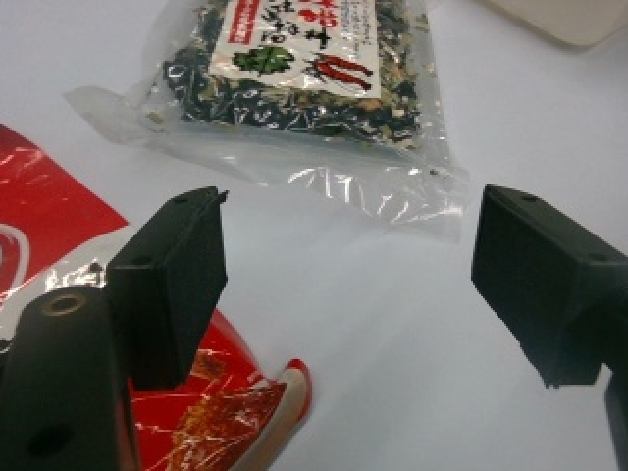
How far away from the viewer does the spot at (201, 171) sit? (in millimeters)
223 mm

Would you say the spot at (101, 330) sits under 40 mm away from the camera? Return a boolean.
False

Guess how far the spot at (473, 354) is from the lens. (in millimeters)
179 mm

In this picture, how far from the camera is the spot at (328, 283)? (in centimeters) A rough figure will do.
19 cm

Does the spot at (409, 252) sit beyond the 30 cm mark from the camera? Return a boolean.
False

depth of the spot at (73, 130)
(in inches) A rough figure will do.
9 in

